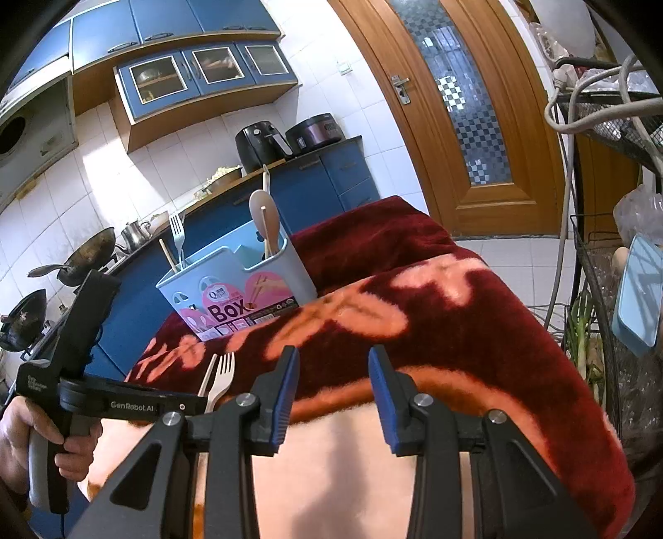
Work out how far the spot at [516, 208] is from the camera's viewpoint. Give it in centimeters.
About 105.4 centimetres from the camera.
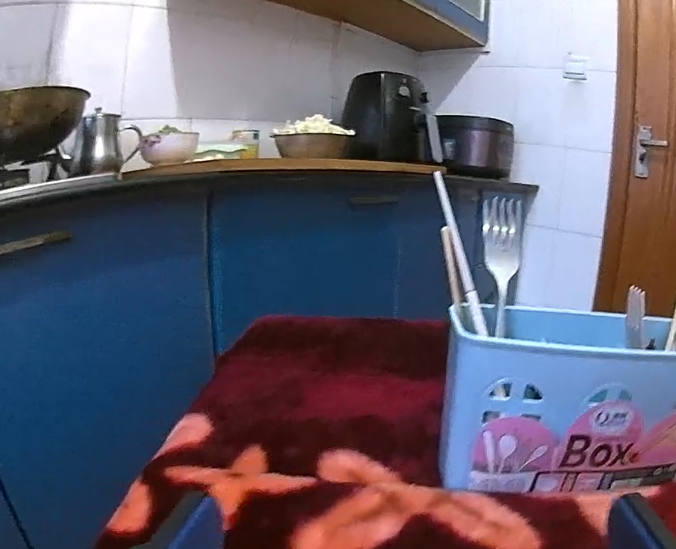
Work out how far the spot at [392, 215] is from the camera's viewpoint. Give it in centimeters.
About 97.9 centimetres from the camera.
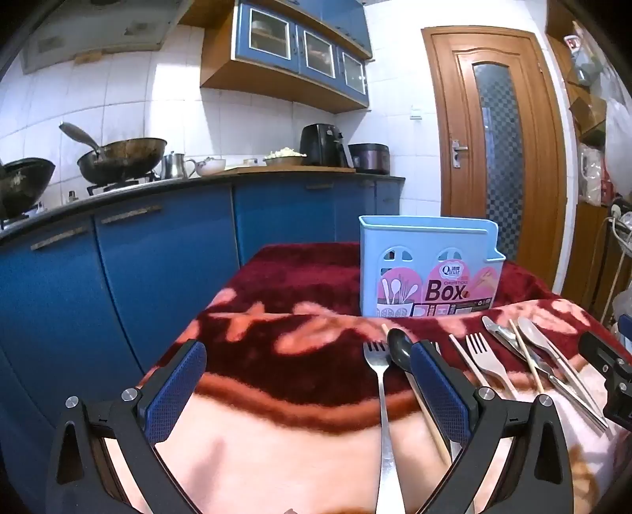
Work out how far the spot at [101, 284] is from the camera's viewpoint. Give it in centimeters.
About 39.5 centimetres from the camera.
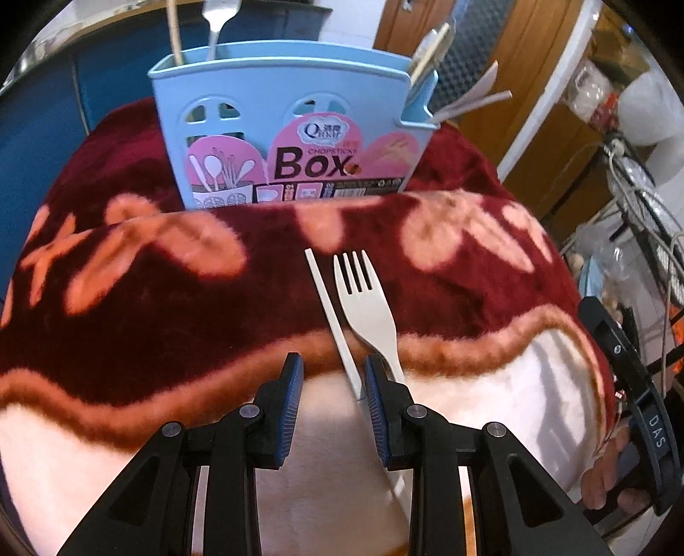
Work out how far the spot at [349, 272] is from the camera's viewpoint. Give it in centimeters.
About 14.9 centimetres from the camera.
